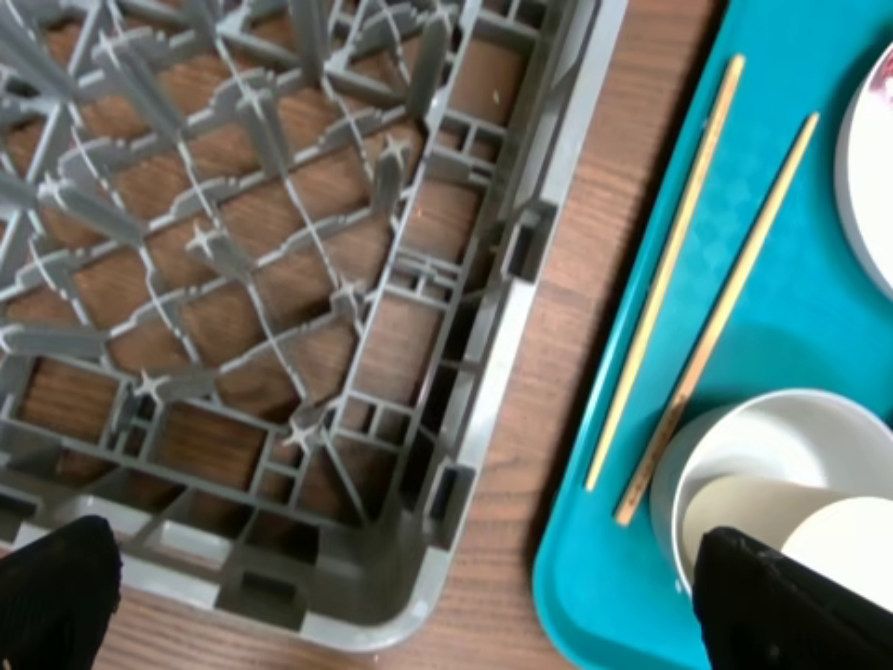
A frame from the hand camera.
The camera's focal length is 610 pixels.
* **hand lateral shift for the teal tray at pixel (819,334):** 22.0 centimeters right
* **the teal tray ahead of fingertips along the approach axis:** 21.9 centimeters
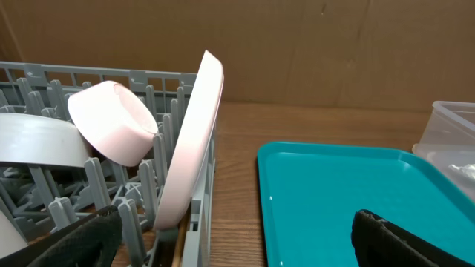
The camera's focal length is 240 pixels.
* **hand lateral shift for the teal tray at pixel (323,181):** 13.3 centimeters right
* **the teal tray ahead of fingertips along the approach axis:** 23.3 centimeters
